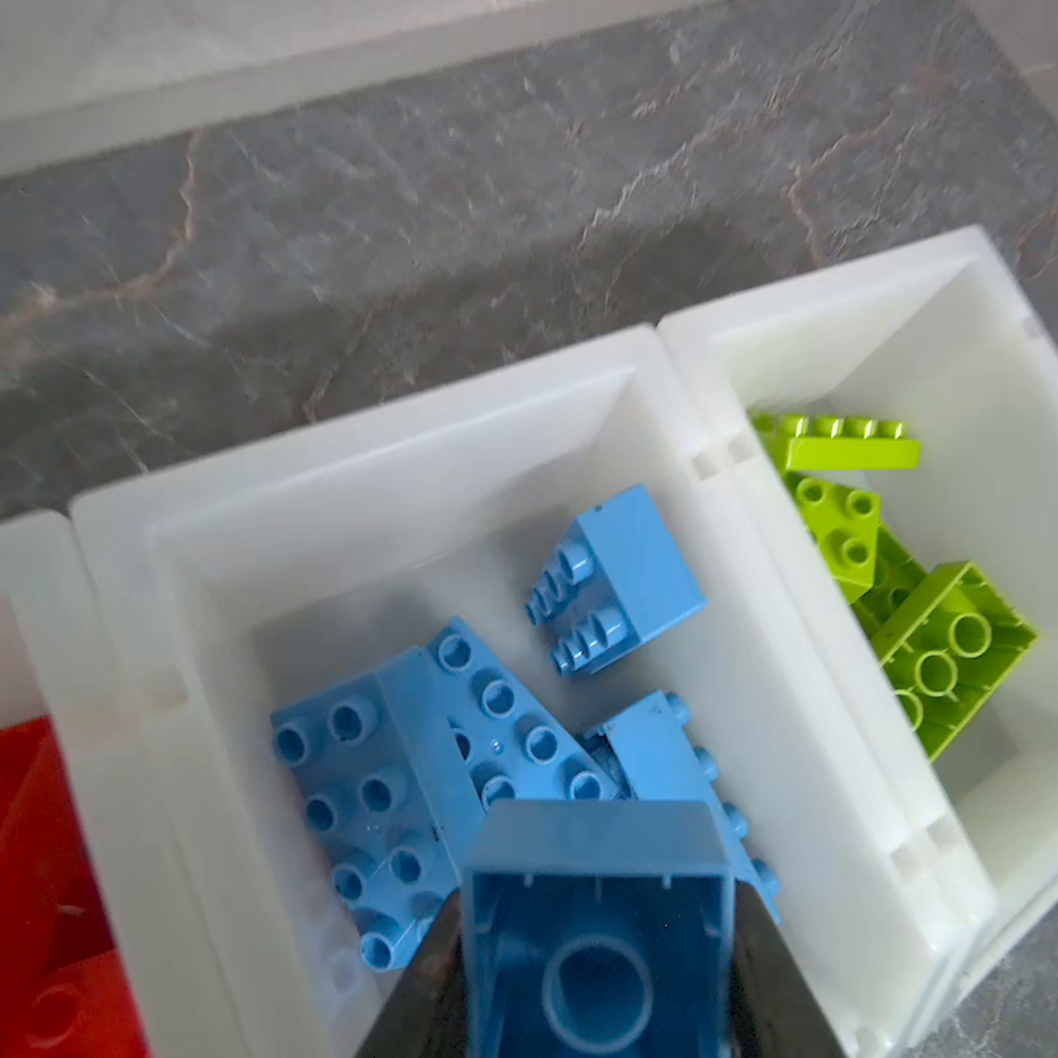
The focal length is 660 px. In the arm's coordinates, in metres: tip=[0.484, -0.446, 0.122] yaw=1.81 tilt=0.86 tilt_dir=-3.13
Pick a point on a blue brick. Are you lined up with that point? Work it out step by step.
Blue brick: at (596, 1026)
Spot straight below the gripper: (598, 938)
Error right in the image ≈ -0.006 m
Error up in the image ≈ -0.006 m
Image right, in the arm's axes = (cos(yaw), sin(yaw)) = (cos(1.81), sin(1.81)) = (-0.237, 0.972)
Image up, in the arm's axes = (-sin(yaw), cos(yaw)) = (-0.972, -0.237)
Move = error right × image right + error up × image up = -0.006 × (-0.237, 0.972) + (-0.006) × (-0.972, -0.237) = (0.007, -0.004) m
Target = tip + move = (0.484, -0.446) + (0.007, -0.004) = (0.491, -0.450) m
Length of the move = √(0.007² + (-0.004)²) = 0.008 m
Lined up (within 0.02 m)? 0.008 < 0.02, so yes
